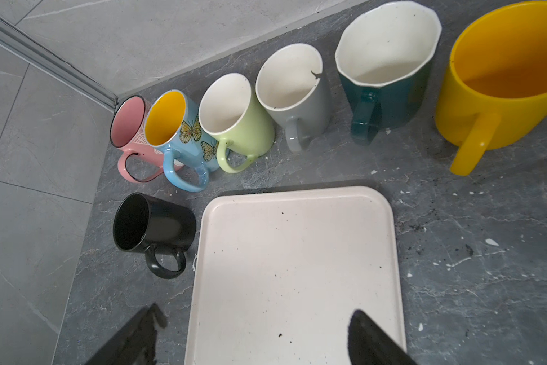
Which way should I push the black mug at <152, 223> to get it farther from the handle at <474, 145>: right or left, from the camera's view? left
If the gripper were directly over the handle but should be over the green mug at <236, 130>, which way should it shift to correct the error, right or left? left
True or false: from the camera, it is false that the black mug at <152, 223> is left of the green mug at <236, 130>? false
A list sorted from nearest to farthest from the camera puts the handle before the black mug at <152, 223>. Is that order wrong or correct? correct
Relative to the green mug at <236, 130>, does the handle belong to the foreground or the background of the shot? the foreground
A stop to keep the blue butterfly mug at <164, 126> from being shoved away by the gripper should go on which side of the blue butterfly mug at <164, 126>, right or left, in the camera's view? left
